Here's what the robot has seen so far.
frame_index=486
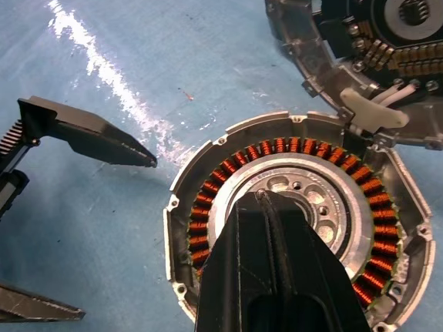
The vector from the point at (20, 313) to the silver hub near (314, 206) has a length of 0.116 meters.
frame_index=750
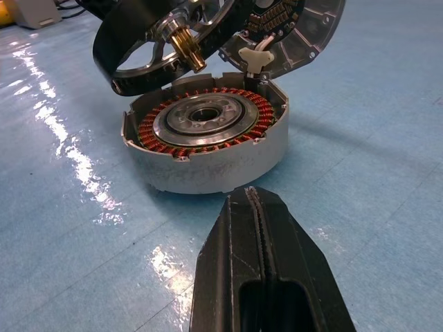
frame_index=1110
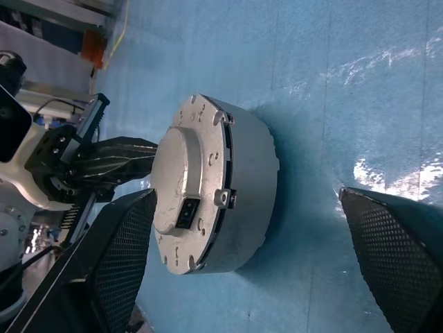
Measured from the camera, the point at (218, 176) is 0.112 meters away.
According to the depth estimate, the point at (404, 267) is 0.067 meters from the camera.
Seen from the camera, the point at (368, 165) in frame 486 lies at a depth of 0.125 meters.
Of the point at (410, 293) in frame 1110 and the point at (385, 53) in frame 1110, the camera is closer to the point at (410, 293) in frame 1110.
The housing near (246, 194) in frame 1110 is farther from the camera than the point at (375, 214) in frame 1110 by 0.036 meters.
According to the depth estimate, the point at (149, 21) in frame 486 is 0.268 meters from the camera.
